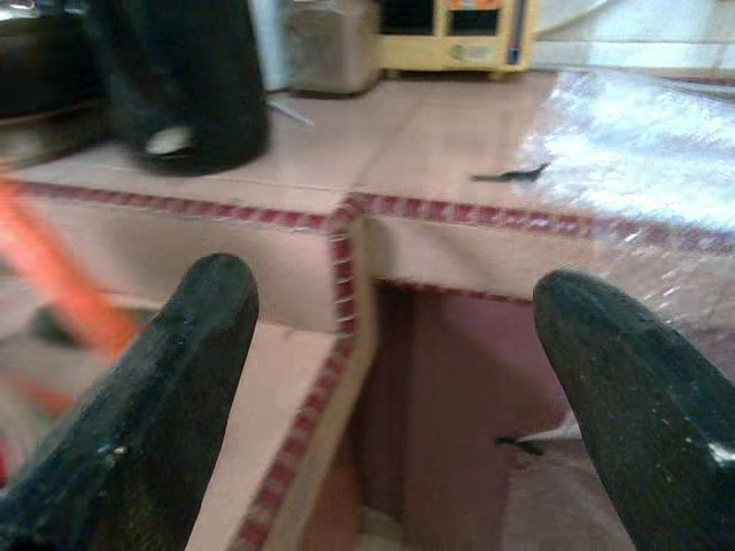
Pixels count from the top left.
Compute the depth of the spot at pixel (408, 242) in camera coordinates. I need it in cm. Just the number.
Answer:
38.0
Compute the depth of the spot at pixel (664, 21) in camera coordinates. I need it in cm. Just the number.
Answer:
69.6
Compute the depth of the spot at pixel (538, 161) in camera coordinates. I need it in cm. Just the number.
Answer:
39.4
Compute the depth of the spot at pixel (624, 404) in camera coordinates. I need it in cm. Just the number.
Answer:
7.2
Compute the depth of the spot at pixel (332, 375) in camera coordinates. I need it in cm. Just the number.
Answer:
37.4
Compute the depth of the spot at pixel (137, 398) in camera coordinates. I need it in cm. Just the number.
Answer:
6.0
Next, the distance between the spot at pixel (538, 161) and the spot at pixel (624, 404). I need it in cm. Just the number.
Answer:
35.8
